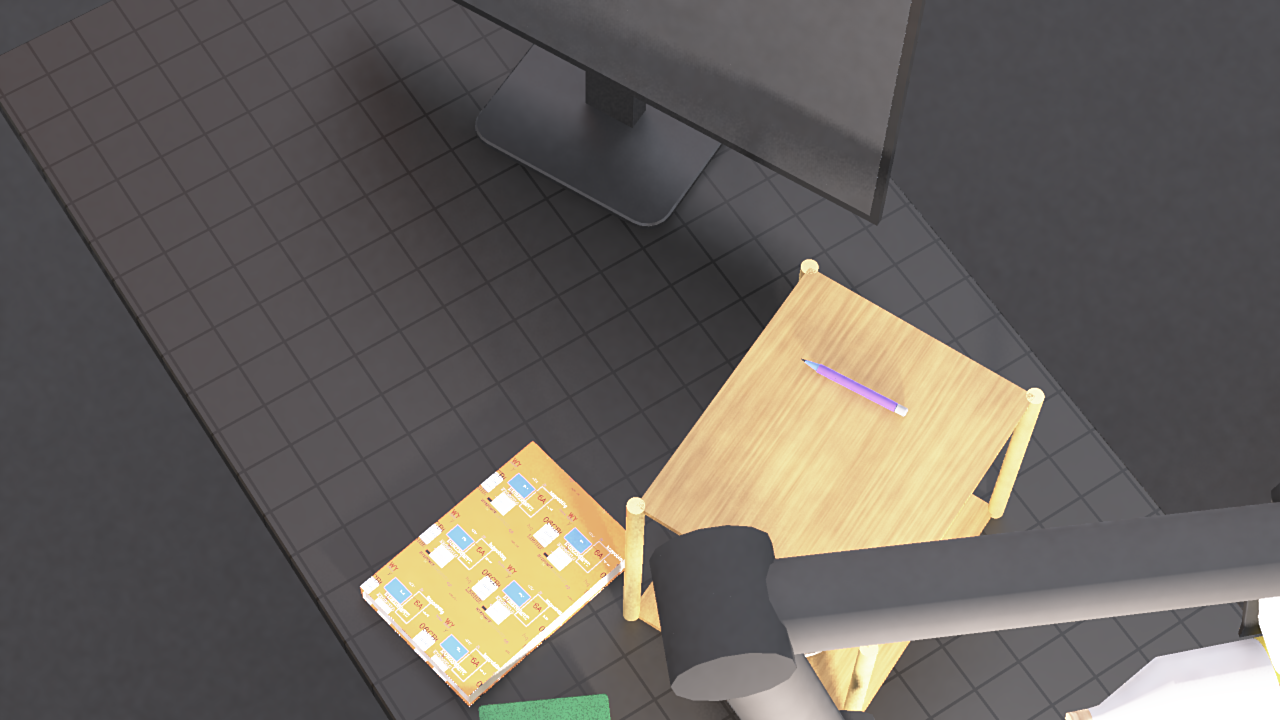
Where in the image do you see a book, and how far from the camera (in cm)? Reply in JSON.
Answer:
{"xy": [499, 572], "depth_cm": 226.3}

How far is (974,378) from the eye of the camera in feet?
6.986

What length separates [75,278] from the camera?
3484 mm

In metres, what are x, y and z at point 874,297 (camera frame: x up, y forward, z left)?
(0.060, 2.431, -0.224)

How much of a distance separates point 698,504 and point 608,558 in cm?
22.3

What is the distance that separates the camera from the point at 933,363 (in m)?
2.135

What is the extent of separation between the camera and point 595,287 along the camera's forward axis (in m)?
2.430

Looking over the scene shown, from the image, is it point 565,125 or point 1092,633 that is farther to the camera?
point 565,125

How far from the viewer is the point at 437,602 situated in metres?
2.249

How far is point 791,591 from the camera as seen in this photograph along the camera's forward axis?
1636mm

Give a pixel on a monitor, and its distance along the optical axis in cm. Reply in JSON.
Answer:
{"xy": [702, 90], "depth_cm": 235.3}

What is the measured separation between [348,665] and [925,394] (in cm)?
131.5

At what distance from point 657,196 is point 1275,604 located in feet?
2.847

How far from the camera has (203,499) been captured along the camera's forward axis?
333.4 centimetres

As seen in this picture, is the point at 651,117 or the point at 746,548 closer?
the point at 746,548

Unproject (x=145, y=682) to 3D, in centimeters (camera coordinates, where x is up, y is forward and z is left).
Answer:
(-40.8, 321.5, 62.5)

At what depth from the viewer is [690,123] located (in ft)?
7.918

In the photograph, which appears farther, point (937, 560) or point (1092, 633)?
point (1092, 633)

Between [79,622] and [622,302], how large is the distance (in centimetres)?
115.2
